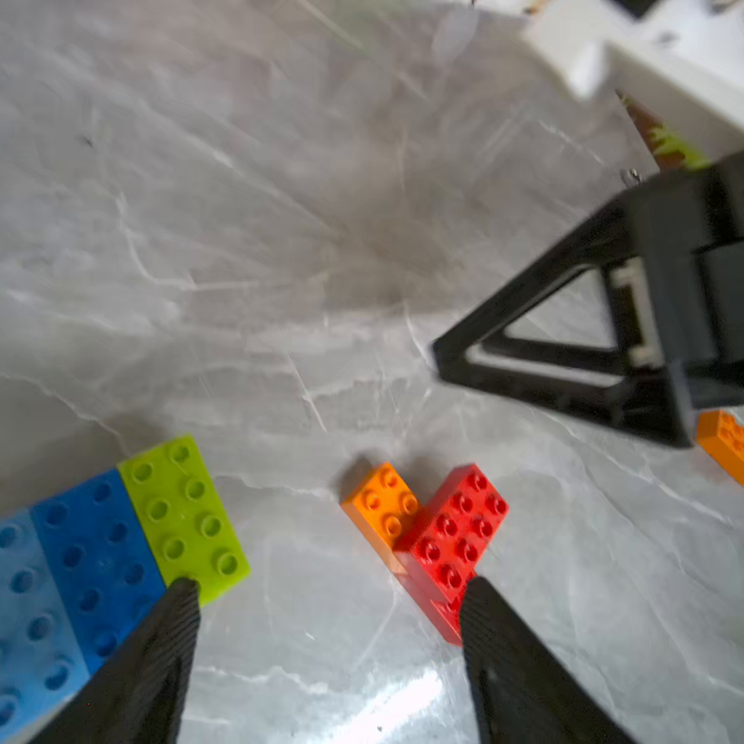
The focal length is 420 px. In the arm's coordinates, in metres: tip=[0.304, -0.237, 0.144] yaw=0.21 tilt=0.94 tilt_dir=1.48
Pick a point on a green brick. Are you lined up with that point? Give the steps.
Green brick: pixel (197, 551)
Going straight down, the gripper lands at: (247, 586)
Offset right in the image ≈ -0.022 m
Offset up in the image ≈ 0.013 m
Image right, in the arm's axes = (cos(yaw), sin(yaw)) = (cos(0.21), sin(0.21)) = (0.978, 0.208)
Image up, in the arm's axes = (-sin(yaw), cos(yaw)) = (-0.208, 0.978)
Move = offset right · image right + offset up · image up = -0.022 · (0.978, 0.208) + 0.013 · (-0.208, 0.978) = (-0.024, 0.008) m
New position = tip + move = (0.304, -0.237) + (-0.024, 0.008) = (0.280, -0.229) m
Length of the move = √((-0.024)² + 0.008²) = 0.025 m
Lined up (within 0.02 m)? 0.025 ≥ 0.02, so no
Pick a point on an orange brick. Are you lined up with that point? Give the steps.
Orange brick: pixel (379, 507)
Going straight down, the gripper lands at: (247, 586)
Offset right in the image ≈ 0.073 m
Offset up in the image ≈ 0.034 m
Image right, in the arm's axes = (cos(yaw), sin(yaw)) = (cos(0.21), sin(0.21)) = (0.978, 0.208)
Image up, in the arm's axes = (-sin(yaw), cos(yaw)) = (-0.208, 0.978)
Move = offset right · image right + offset up · image up = 0.073 · (0.978, 0.208) + 0.034 · (-0.208, 0.978) = (0.064, 0.048) m
New position = tip + move = (0.304, -0.237) + (0.064, 0.048) = (0.368, -0.189) m
Length of the move = √(0.064² + 0.048²) = 0.080 m
Lined up (within 0.02 m)? 0.080 ≥ 0.02, so no
